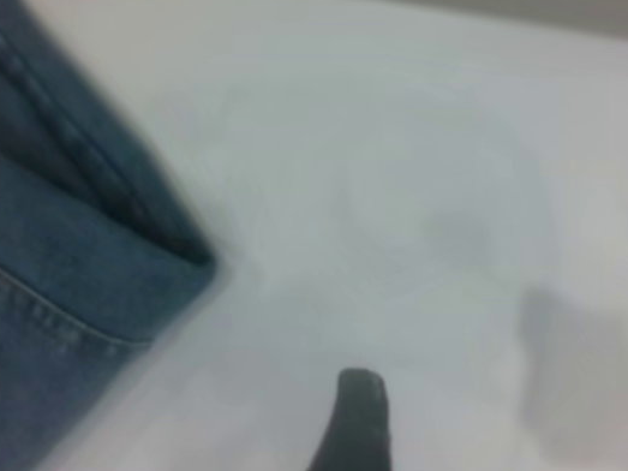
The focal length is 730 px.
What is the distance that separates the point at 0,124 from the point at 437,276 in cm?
25.9

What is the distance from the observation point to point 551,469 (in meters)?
0.292

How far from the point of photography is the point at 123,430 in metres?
0.355

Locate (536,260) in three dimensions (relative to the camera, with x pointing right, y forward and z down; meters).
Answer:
(0.091, 0.304, 0.010)

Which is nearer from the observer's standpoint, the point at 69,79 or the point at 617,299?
the point at 617,299

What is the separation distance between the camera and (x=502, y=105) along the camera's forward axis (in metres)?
0.315

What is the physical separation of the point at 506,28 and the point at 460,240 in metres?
0.097

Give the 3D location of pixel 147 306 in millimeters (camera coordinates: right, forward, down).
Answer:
(-80, 351, 34)

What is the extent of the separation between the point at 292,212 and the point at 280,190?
13 mm

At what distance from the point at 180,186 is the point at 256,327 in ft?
0.269

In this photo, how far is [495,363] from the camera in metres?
0.304

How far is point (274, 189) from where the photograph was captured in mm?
348

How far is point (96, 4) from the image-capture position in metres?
0.399

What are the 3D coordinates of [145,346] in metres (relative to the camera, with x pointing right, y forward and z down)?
(-0.082, 0.355, 0.054)

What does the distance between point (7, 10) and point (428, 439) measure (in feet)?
1.080

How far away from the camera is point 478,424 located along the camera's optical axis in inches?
11.91

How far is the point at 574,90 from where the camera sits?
0.307 m

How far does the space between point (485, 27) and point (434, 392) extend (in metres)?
0.162

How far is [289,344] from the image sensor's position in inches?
13.11

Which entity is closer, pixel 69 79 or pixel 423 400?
pixel 423 400
